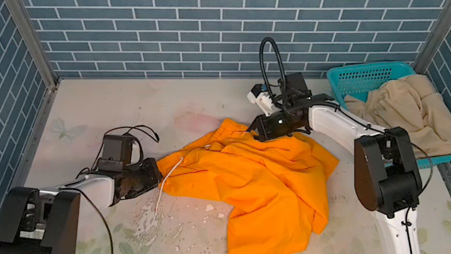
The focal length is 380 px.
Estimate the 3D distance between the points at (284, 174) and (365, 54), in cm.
56.3
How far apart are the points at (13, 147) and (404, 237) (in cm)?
99.9
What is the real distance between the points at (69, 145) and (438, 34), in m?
1.125
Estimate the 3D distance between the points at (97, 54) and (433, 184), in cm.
104.8
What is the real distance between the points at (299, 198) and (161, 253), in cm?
34.4
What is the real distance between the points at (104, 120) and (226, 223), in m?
0.484
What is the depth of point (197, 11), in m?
1.089
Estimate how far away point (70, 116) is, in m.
1.148
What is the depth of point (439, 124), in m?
0.986
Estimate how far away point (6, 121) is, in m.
1.030
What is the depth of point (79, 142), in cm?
109.6
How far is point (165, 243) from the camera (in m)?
0.900
